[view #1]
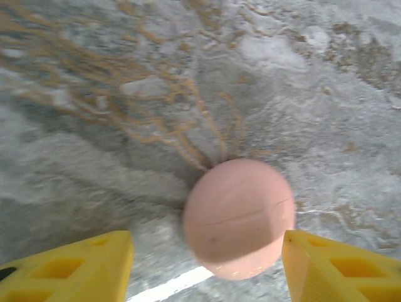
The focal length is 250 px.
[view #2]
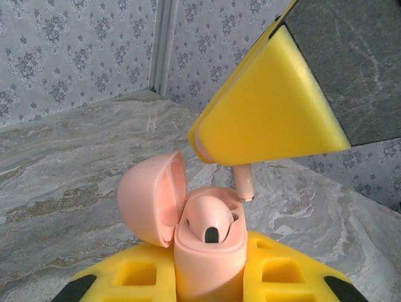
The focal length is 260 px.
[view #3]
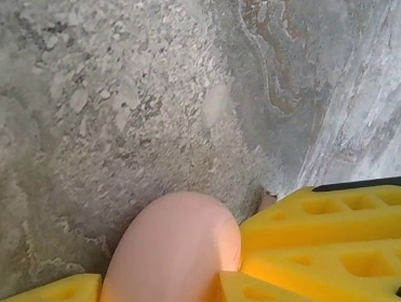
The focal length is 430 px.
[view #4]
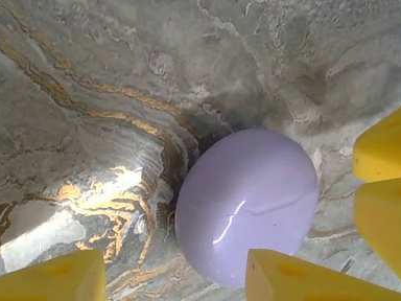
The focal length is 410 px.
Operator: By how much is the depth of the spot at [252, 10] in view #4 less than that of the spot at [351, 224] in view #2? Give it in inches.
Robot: 13.5
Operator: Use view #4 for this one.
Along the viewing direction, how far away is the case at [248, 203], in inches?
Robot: 4.6
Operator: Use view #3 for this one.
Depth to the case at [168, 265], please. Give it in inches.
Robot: 3.2
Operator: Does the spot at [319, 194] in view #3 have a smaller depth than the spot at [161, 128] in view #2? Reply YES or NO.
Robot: YES
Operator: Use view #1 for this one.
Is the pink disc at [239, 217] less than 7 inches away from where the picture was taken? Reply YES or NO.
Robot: YES
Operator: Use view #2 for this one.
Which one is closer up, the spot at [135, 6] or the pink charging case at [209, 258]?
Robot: pink charging case at [209, 258]
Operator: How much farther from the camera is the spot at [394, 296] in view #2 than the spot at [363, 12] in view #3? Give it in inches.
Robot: 6.1
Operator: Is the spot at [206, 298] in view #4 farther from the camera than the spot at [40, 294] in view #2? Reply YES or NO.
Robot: NO
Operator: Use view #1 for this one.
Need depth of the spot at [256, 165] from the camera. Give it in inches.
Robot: 4.0
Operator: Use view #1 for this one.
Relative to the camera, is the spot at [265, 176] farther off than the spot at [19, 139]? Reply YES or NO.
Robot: YES
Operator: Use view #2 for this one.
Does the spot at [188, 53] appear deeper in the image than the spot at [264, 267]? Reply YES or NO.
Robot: YES
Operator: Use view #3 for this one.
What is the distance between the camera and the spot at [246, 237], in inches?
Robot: 4.9
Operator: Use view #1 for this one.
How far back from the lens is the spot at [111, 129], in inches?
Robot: 3.5
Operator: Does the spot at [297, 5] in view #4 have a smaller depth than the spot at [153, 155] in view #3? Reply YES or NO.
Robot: NO
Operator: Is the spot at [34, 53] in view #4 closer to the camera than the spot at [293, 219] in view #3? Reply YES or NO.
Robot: YES
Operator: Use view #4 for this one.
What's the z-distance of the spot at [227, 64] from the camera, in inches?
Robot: 4.9
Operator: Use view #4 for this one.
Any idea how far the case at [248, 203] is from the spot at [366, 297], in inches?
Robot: 1.9
